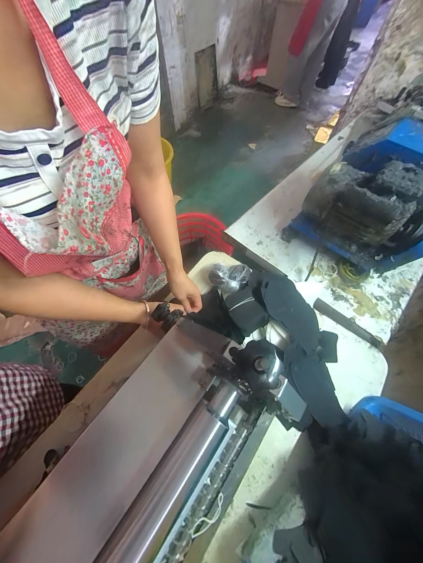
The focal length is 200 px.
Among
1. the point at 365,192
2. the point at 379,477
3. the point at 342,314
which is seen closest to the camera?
the point at 379,477

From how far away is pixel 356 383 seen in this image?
1.507ft

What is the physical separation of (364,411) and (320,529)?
7.99 inches

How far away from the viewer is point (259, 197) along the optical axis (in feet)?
5.729

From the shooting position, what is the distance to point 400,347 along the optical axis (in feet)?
2.483

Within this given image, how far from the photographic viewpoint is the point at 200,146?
6.667ft

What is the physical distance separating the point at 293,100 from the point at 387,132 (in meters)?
2.283

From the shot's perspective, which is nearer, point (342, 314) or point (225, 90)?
point (342, 314)

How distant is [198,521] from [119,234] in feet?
1.355

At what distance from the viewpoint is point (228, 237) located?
66.0 cm

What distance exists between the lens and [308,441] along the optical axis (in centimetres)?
39.9

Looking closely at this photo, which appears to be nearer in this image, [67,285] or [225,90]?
[67,285]

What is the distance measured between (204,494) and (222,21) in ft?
9.904

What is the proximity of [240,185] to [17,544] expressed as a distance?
2.010 m

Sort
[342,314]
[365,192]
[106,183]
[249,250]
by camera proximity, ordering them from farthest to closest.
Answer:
[249,250]
[342,314]
[365,192]
[106,183]

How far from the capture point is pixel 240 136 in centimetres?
197.1

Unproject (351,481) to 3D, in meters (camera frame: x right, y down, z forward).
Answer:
(0.233, 0.332, 0.336)

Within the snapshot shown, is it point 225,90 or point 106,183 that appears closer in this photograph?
point 106,183

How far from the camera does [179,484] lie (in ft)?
0.731

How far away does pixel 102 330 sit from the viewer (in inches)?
21.78

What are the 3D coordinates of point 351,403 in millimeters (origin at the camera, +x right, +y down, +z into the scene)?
(308, 269, 444)

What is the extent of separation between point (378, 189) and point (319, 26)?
241.5cm

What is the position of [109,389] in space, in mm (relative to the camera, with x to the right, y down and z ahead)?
(-229, 243, 453)
